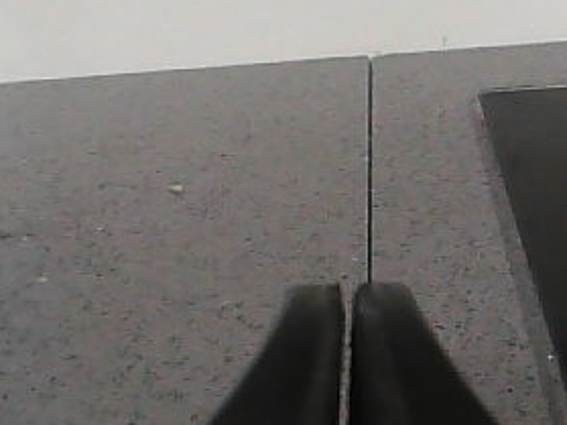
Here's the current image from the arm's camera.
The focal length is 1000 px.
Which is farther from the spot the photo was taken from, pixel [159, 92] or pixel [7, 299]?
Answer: pixel [159, 92]
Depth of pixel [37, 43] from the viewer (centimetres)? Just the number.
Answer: 64.7
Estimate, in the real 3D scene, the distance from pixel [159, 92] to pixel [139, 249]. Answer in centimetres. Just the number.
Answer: 19.2
